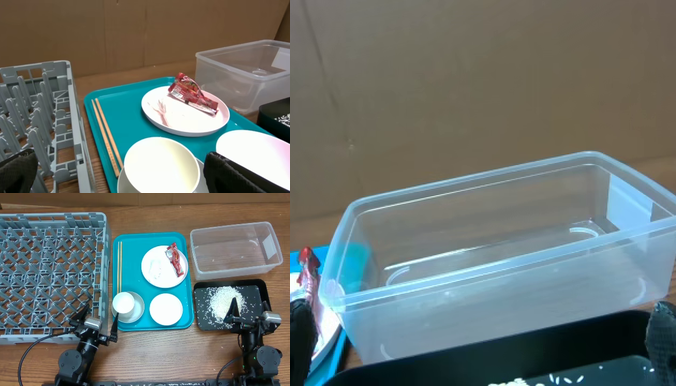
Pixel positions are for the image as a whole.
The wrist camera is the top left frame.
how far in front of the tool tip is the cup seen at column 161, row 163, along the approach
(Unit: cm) Estimated 6.6 cm.
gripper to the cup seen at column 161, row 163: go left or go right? Hmm, right.
